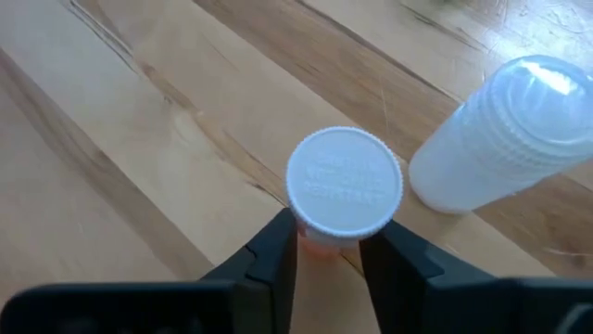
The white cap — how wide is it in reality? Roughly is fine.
3 centimetres
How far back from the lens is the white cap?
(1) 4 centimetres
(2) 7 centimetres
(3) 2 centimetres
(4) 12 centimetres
(2) 7 centimetres
